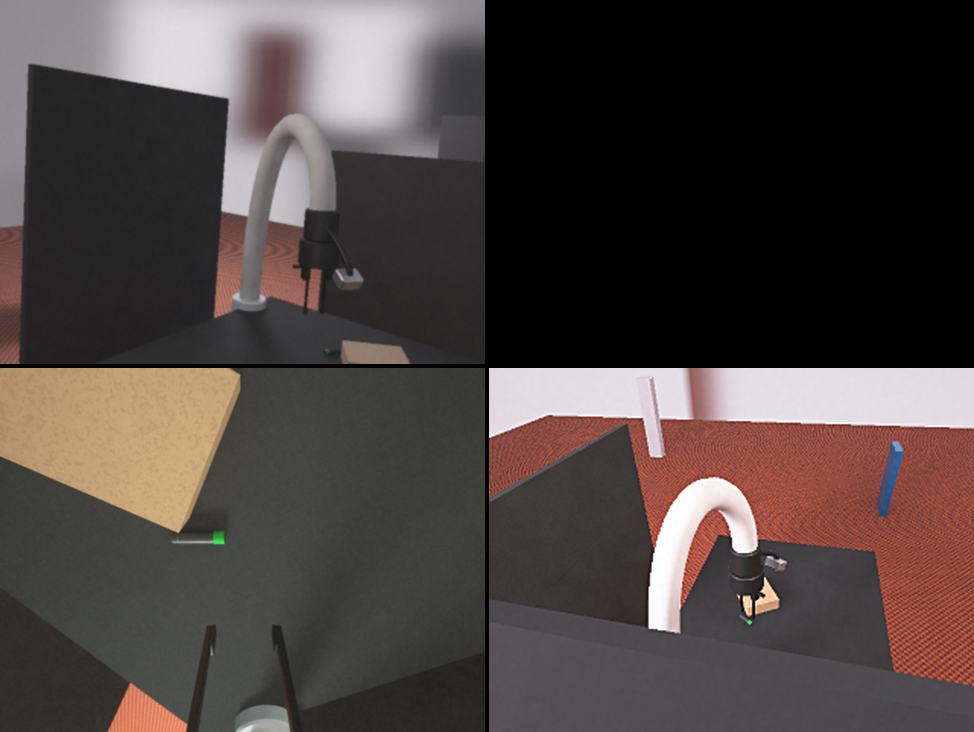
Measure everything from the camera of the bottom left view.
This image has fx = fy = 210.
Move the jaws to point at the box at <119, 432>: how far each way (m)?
left 0.070, up 0.108
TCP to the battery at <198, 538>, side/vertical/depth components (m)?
left 0.038, up 0.032, forward 0.067
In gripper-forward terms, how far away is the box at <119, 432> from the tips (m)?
0.042
